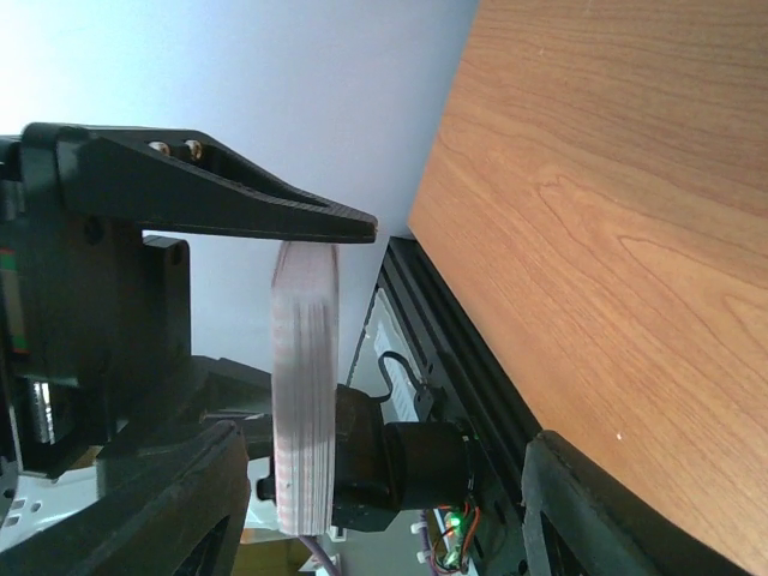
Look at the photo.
Prompt: Please work out how wide the deck near (303, 384) is. [millimetres] Digits only.
Response: 13

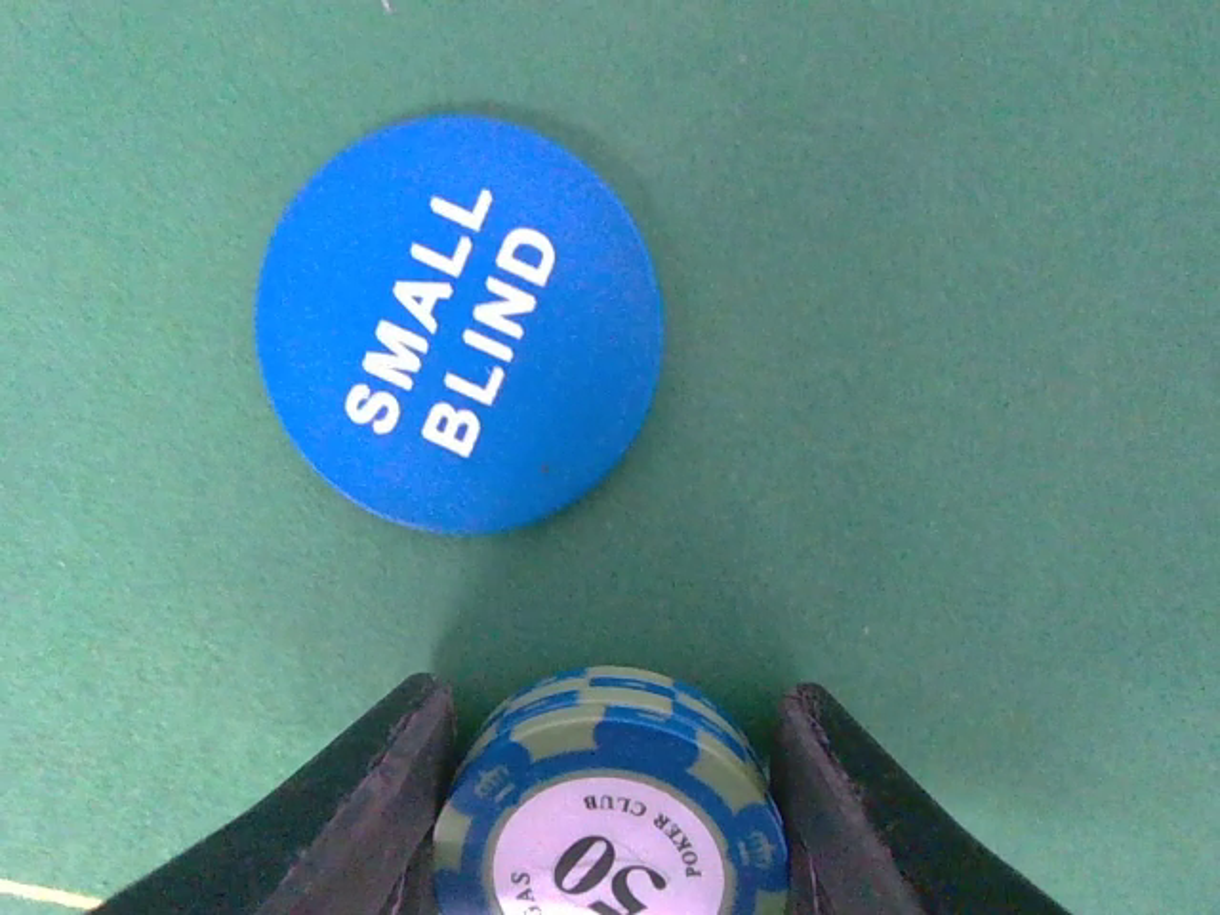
Prompt: Please work out how wide the blue SMALL BLIND button near (458, 319) is. [millimetres] Digits only.
Response: 48

